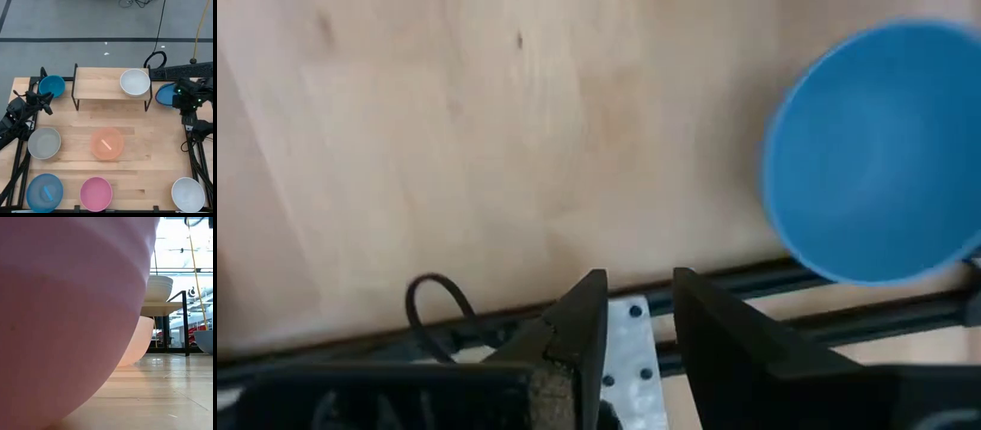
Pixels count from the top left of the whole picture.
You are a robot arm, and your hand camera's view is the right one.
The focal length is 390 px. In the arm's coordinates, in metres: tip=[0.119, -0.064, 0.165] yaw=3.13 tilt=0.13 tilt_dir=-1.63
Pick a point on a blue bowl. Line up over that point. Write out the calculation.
Blue bowl: pixel (874, 167)
Going straight down, the gripper lands at: (613, 187)
Error right in the picture ≈ 0.188 m
Error up in the picture ≈ 0.015 m
Picture right, in the arm's axes = (cos(yaw), sin(yaw)) = (cos(3.13), sin(3.13)) = (-1.000, 0.012)
Picture up, in the arm's axes = (-sin(yaw), cos(yaw)) = (-0.012, -1.000)
Move = error right * picture right + error up * picture up = 0.188 * (-1.000, 0.012) + 0.015 * (-0.012, -1.000) = (-0.188, -0.013) m
Target = tip + move = (0.119, -0.064) + (-0.188, -0.013) = (-0.069, -0.077) m
Length of the move = sqrt((-0.188)^2 + (-0.013)^2) = 0.188 m
Lined up already (within 0.02 m)? 0.188 >= 0.02, so no
